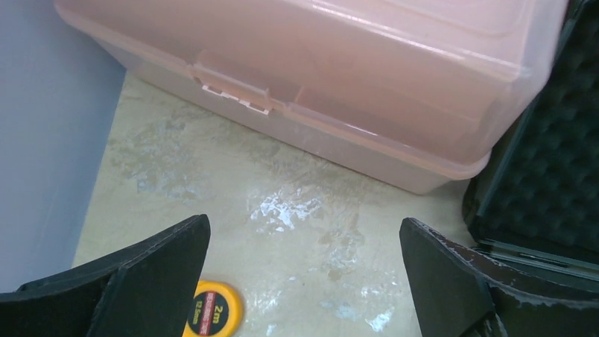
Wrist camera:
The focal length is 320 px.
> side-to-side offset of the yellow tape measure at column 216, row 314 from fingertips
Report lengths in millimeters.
90mm to the left
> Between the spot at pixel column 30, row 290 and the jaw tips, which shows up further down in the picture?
the spot at pixel column 30, row 290
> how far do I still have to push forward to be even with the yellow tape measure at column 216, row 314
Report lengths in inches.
0.7in
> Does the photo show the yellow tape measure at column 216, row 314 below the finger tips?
yes
